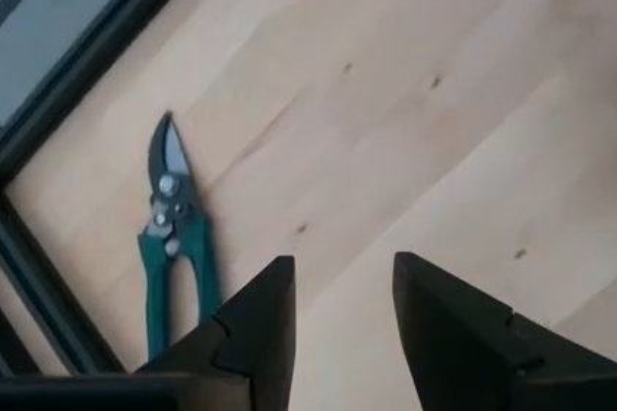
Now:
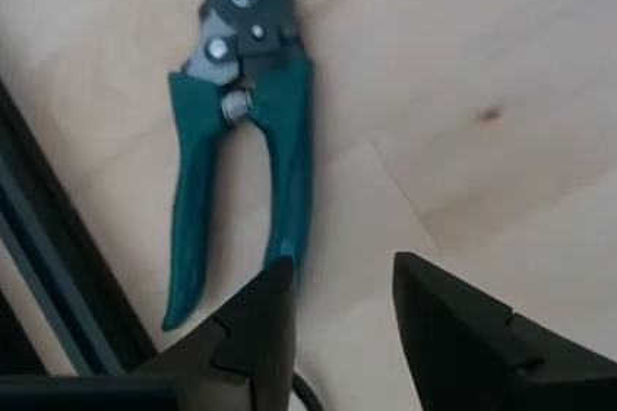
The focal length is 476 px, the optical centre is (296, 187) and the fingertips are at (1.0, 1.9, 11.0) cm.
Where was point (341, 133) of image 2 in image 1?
[230, 252]
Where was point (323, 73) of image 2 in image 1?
[216, 222]
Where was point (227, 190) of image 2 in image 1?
[175, 295]
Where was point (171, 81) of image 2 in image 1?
[138, 239]
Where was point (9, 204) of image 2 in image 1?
[54, 323]
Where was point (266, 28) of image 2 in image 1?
[182, 205]
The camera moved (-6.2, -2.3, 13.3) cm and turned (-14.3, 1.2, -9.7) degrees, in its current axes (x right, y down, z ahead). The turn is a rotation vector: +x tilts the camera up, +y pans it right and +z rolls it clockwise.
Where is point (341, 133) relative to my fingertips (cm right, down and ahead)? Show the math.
Same point in image 1: (230, 252)
Lens distortion: small
With the camera's turn undone = (230, 252) rotated by (14.3, -1.2, 9.7) degrees = (220, 120)
Shift in x = 220 − 341 = -121 px
Pixels from centre = 220 − 296 = -76 px
Depth = (focal length × move right − pixels from centre × move ahead) / shift = (476 × (-6.2) − (-76) × 13.3) / (-121) = (-2951.2 − (-1010.8)) / (-121) = -1940.4 / (-121) = 16.0 cm
Right of the camera = (x − centre x) × depth / focal length = (341 − 296) × 16.0 / 476 = 1.5 cm
Down from the camera = (y − centre y) × depth / focal length = (133 − 187) × 16.0 / 476 = -1.8 cm
Offset = (right, down, depth) − fingertips = (1.5, -1.8, 16.0) − (1.0, 1.9, 11.0) = (0.5, -3.7, 5.0) cm
Between the fingers? no
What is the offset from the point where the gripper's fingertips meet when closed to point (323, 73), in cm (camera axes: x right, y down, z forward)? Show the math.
Same point in image 1: (216, 222)
Lens distortion: small
With the camera's turn undone = (216, 222) rotated by (14.3, -1.2, 9.7) degrees = (210, 87)
Shift in x = 210 − 323 = -113 px
Pixels from centre = 210 − 296 = -86 px
Depth = (focal length × move right − pixels from centre × move ahead) / shift = (476 × (-6.2) − (-86) × 13.3) / (-113) = (-2951.2 − (-1143.8)) / (-113) = -1807.4 / (-113) = 16.0 cm
Right of the camera = (x − centre x) × depth / focal length = (323 − 296) × 16.0 / 476 = 0.9 cm
Down from the camera = (y − centre y) × depth / focal length = (73 − 187) × 16.0 / 476 = -3.8 cm
Offset = (right, down, depth) − fingertips = (0.9, -3.8, 16.0) − (1.0, 1.9, 11.0) = (-0.1, -5.7, 5.0) cm
Between the fingers? no
